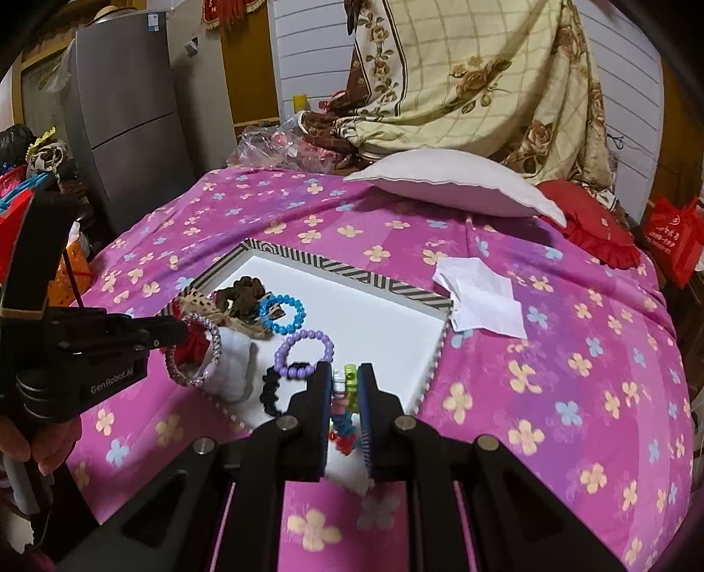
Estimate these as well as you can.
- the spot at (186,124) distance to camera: 1.291 metres.
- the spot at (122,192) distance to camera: 0.916 metres.
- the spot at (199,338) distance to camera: 0.301 metres.
